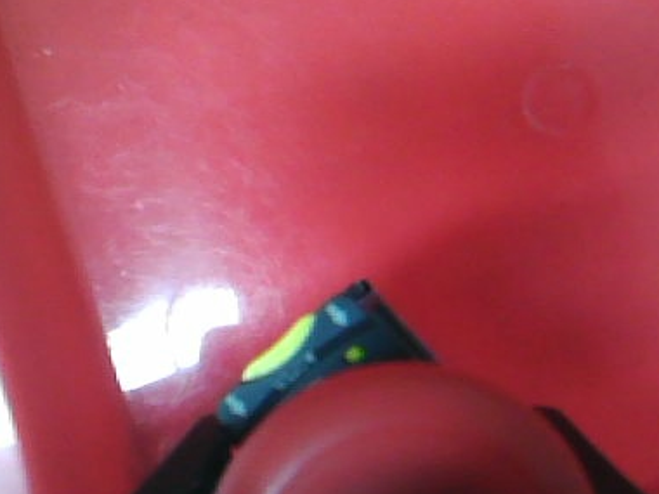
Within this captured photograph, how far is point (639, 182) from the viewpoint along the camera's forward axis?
19.8cm

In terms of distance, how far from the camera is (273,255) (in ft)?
0.64

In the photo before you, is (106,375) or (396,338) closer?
(396,338)

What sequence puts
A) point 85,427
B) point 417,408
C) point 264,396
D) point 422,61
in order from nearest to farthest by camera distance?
point 417,408, point 264,396, point 85,427, point 422,61

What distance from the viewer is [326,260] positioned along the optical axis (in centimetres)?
19.5

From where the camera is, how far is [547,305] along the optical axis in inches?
7.74

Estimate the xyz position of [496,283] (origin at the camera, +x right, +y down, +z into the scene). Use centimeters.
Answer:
(3.9, 0.8, 19.6)

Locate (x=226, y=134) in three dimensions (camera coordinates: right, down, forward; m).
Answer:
(-0.023, -0.026, 0.195)

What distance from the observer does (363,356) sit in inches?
4.30

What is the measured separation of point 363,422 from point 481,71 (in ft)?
0.44

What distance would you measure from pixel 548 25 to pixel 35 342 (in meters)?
0.13

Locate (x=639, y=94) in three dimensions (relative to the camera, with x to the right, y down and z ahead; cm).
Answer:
(7.3, -3.6, 19.9)

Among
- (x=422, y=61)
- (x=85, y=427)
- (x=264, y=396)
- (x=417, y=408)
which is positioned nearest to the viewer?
(x=417, y=408)

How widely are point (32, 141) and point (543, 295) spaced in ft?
0.39

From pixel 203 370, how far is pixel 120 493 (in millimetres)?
30

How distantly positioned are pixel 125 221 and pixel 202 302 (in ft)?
0.08

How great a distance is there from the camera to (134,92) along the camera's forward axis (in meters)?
0.19

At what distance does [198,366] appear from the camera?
192 millimetres

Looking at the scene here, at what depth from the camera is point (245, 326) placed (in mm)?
193

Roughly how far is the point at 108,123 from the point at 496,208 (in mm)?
90

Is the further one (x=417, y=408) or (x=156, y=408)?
(x=156, y=408)

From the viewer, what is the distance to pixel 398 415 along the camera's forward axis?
0.08m

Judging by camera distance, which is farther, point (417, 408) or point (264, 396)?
point (264, 396)
